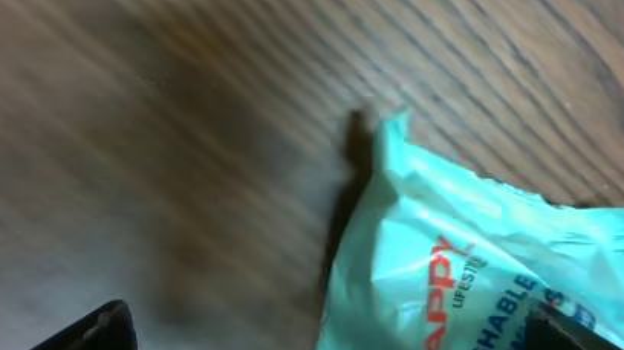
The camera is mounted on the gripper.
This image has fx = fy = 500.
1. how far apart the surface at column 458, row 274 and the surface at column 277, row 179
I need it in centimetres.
4.6 centimetres.
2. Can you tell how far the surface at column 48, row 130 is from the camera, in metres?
0.113 metres.
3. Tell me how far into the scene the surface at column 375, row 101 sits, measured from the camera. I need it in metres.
0.120 metres.
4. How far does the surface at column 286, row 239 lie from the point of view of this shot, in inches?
4.8 inches.
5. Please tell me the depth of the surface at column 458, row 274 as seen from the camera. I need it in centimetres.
10.0 centimetres.
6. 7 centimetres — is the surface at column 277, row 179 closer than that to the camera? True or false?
False.
